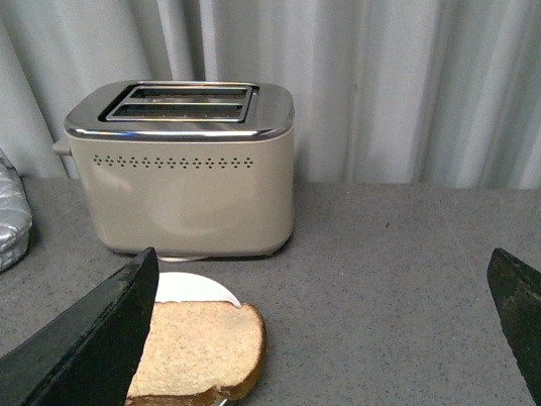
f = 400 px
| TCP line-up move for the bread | left: 80 millimeters; down: 259 millimeters |
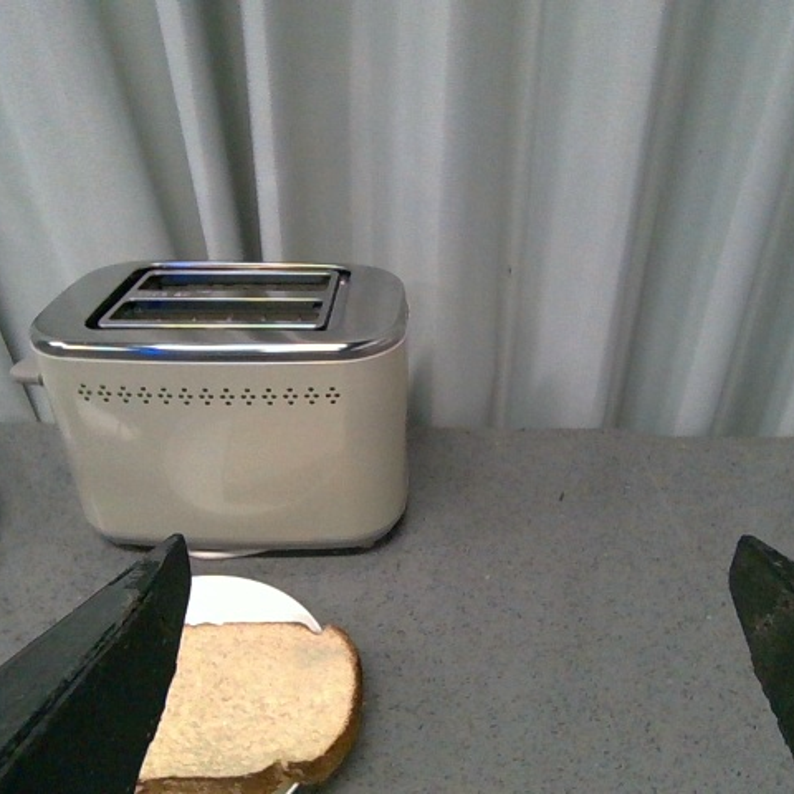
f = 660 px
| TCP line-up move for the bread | left: 81 millimeters; down: 259 millimeters |
